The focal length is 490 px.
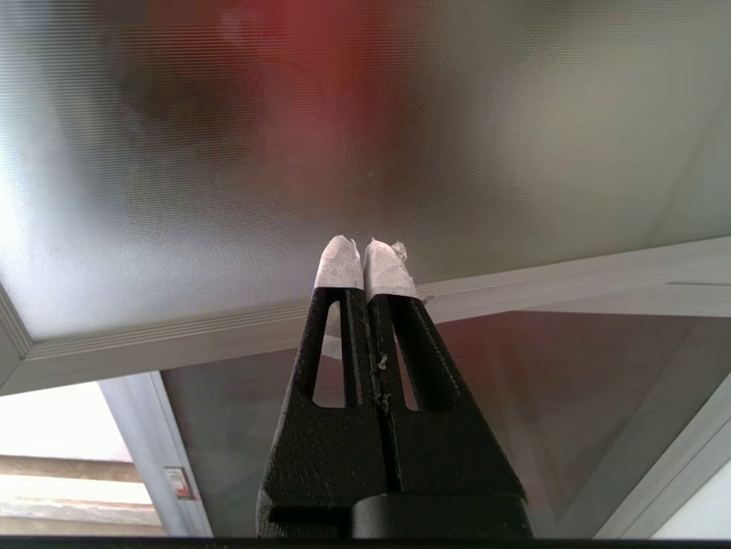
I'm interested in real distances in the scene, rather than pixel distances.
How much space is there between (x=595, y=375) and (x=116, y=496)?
1027 millimetres

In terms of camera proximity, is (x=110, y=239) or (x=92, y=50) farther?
(x=110, y=239)

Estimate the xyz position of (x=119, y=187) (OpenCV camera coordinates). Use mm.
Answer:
(-98, -34, 188)

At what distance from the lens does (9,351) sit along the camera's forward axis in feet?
0.783

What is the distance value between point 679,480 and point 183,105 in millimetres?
671

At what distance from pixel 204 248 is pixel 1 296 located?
0.330ft

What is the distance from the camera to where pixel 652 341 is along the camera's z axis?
463mm

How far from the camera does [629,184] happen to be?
10.51 inches

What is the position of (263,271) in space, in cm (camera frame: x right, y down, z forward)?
(-4.9, -0.2, 23.3)

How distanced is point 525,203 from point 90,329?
0.758 ft

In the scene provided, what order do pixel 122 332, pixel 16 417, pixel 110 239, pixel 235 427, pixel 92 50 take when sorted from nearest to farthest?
pixel 92 50, pixel 110 239, pixel 122 332, pixel 235 427, pixel 16 417

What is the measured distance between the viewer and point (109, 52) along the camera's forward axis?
160mm

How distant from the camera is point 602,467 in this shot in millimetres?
602

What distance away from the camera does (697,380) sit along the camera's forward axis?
0.498 meters

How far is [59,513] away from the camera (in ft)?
3.557

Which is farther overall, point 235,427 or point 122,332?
point 235,427

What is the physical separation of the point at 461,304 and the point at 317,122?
0.487 feet

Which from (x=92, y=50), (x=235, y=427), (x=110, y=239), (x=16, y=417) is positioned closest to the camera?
(x=92, y=50)

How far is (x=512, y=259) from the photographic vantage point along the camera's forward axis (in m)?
0.291

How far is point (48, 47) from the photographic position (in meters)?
0.154

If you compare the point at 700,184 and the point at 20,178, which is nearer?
the point at 20,178

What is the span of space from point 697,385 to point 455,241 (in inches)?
15.22

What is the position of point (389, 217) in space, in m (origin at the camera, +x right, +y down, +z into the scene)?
(0.010, -0.026, 0.233)
